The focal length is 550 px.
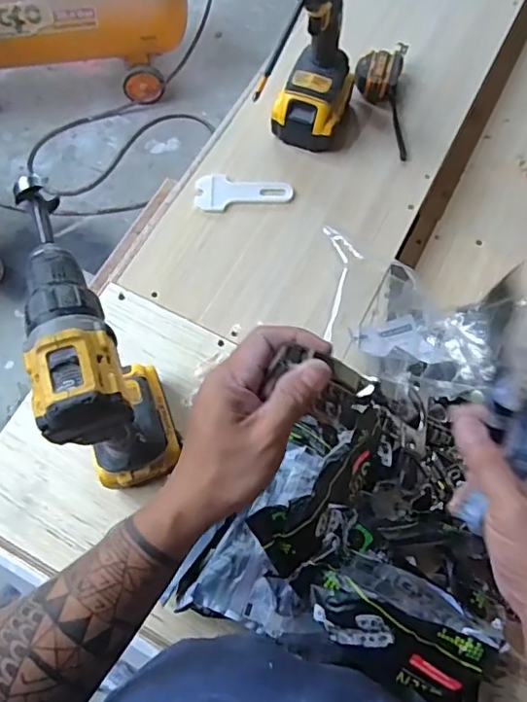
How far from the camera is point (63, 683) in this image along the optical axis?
345mm

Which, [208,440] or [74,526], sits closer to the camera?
[208,440]

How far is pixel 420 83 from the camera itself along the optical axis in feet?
2.53

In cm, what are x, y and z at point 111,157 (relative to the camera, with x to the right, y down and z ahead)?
(-52.4, -66.8, 191.1)

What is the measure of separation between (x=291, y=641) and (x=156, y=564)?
0.14 meters

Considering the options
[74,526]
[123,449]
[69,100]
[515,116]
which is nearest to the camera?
[123,449]

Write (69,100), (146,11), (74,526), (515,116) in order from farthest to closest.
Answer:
(69,100) → (146,11) → (515,116) → (74,526)

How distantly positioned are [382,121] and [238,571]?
0.59m

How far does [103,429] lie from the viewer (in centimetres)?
38.1

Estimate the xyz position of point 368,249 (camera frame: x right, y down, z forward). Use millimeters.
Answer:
(126, -122, 664)

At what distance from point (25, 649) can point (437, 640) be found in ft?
0.94

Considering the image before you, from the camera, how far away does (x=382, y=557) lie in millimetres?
429

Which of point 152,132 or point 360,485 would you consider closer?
point 360,485

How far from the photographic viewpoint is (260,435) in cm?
36.2

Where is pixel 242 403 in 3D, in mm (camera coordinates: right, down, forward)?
(-14, 34, 367)

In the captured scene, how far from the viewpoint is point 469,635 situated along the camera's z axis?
0.42 meters

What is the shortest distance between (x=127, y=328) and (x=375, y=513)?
0.33m

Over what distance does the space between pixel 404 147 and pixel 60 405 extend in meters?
0.58

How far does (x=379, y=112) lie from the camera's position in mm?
750

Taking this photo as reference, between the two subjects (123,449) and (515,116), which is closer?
(123,449)

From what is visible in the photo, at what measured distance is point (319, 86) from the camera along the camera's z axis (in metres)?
0.67

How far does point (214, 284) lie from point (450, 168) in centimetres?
38.3

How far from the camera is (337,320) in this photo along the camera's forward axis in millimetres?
605
